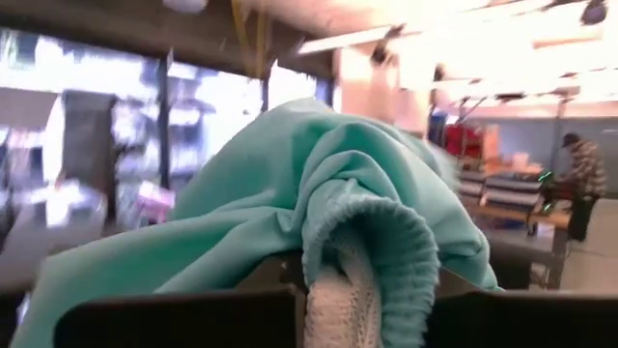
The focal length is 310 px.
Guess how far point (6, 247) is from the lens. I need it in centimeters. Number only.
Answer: 107.4
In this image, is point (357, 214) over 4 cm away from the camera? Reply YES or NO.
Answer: YES.
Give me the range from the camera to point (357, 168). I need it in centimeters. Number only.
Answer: 9.0
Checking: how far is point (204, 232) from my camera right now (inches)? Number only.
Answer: 4.0
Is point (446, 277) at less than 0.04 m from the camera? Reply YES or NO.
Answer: NO.
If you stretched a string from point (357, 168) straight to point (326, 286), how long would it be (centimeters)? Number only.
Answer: 3.5
